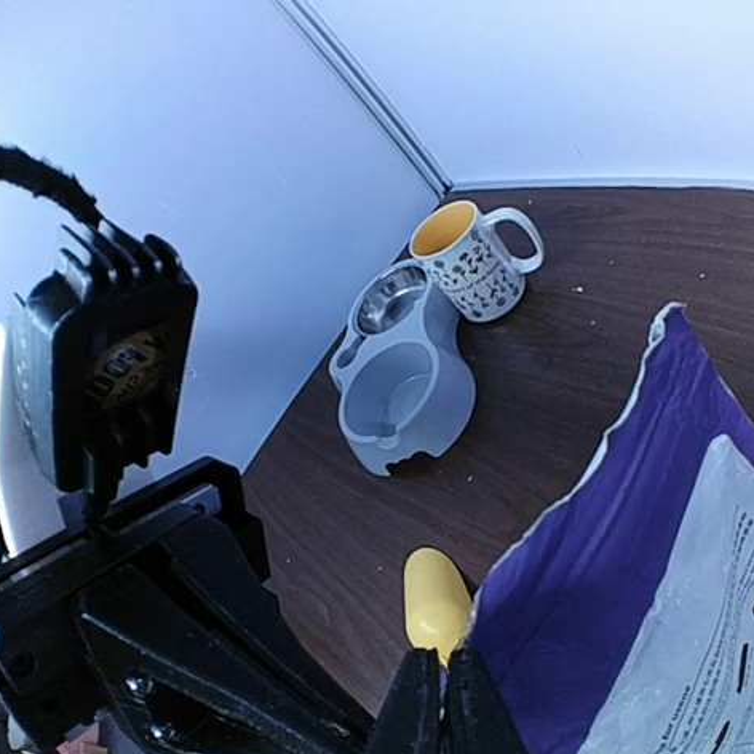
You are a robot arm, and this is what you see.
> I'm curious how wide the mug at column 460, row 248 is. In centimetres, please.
around 11.9 centimeters
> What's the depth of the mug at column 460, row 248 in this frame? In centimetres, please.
around 54.6 centimeters
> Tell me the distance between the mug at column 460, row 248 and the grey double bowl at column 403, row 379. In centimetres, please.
around 17.2 centimeters
